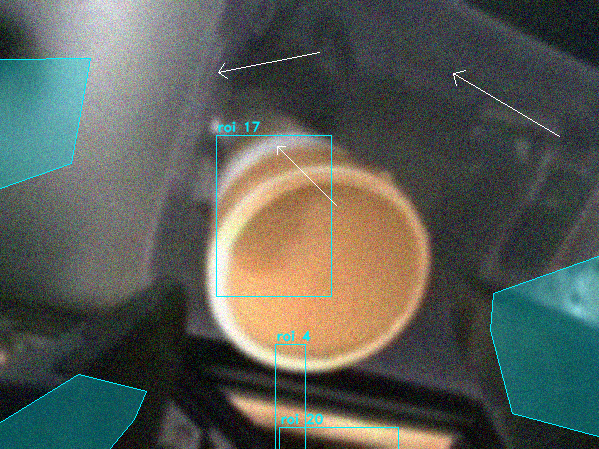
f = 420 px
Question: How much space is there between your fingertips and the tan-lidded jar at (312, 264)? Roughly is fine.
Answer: 10 millimeters

